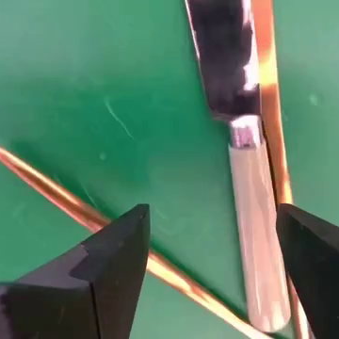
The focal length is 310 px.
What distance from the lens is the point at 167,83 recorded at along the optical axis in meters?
0.105

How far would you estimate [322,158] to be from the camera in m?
0.118

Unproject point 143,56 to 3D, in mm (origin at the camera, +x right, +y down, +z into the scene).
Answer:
(-8, -37, 101)

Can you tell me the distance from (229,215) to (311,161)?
1.59 inches

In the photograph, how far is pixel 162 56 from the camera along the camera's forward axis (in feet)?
0.331

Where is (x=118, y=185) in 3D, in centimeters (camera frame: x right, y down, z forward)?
(-2.0, 0.6, 12.3)

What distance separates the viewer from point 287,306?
0.144m

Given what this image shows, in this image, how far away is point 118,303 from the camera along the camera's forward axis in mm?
72

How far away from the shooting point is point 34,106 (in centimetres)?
10.9

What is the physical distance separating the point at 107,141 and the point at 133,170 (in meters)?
0.014

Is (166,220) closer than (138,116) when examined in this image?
No

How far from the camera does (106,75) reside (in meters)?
0.104

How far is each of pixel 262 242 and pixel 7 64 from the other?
11.5cm

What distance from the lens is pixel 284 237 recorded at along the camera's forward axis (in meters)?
0.098

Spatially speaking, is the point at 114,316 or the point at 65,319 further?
the point at 114,316

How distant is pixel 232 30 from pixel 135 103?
0.131 ft

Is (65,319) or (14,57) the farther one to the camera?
(14,57)
